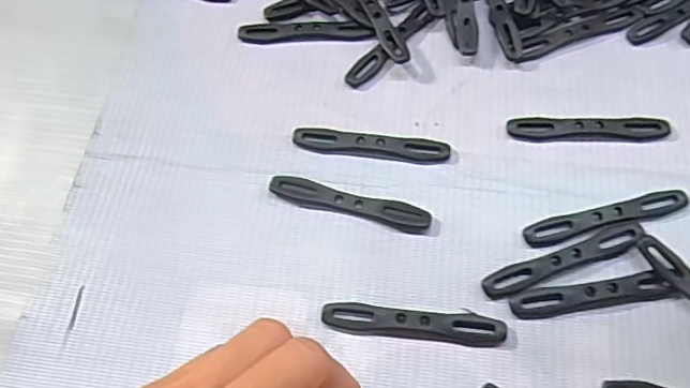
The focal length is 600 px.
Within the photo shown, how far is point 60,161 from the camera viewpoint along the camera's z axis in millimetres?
267

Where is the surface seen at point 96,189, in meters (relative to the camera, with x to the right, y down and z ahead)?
(-0.108, -0.002, 0.261)

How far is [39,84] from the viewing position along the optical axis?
28.6cm

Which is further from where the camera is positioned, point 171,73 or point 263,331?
point 171,73

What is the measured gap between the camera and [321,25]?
29.2 cm

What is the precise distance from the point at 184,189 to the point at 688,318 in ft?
0.681

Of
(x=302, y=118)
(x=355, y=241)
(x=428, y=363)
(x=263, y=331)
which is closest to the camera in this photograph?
(x=263, y=331)

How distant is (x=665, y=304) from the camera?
22.7 centimetres

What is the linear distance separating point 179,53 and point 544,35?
0.176 meters

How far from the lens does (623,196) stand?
246mm

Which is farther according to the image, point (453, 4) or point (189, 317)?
point (453, 4)

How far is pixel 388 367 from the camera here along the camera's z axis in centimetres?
22.2

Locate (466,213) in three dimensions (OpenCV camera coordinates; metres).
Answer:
(0.050, 0.008, 0.248)

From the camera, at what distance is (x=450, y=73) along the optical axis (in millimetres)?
280

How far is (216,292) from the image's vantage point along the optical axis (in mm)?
239

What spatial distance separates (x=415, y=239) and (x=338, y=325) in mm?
47

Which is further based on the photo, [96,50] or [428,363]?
[96,50]

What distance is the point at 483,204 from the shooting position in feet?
0.818

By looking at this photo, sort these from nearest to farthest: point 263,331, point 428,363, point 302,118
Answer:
point 263,331 → point 428,363 → point 302,118

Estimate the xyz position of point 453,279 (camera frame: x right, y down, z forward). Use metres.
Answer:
(0.043, 0.034, 0.236)

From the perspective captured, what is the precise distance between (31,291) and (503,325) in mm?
187

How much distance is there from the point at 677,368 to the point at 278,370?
14.8 centimetres

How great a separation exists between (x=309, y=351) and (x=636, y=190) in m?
0.155
